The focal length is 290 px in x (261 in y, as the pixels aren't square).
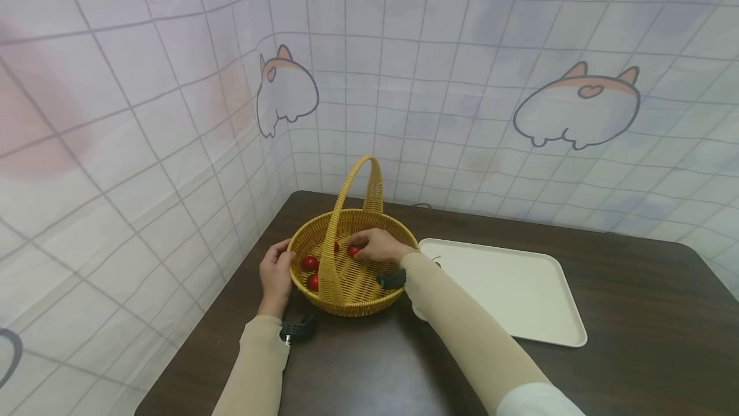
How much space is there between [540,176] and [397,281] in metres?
0.447

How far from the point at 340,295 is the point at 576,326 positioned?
0.425 meters

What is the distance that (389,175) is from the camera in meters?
0.759

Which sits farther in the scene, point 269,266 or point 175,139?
point 269,266

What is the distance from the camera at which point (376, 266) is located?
0.618 metres

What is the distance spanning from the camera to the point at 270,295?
48.4cm

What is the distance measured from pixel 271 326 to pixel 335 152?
460 mm

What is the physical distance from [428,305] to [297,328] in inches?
8.77

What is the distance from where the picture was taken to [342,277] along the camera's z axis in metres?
0.594

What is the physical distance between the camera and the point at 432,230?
0.848 metres

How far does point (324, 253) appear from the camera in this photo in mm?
381

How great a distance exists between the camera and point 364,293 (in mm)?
566

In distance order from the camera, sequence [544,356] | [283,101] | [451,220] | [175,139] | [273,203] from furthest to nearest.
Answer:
[451,220] > [273,203] > [283,101] > [544,356] > [175,139]

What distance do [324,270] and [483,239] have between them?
551 mm

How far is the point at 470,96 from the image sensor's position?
1.863ft

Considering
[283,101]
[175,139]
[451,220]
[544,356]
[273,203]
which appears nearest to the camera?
[175,139]

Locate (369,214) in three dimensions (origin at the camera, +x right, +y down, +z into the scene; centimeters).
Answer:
(-0.3, 1.5, 64.7)

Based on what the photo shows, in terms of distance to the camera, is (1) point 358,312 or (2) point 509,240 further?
(2) point 509,240

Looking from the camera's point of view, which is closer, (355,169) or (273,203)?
(355,169)

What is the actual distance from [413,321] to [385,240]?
171mm

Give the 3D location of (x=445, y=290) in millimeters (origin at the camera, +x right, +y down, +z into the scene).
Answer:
(107, 131, 413)

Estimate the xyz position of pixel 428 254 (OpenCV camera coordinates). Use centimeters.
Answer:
(12.8, 11.5, 64.0)

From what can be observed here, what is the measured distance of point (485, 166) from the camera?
0.676m
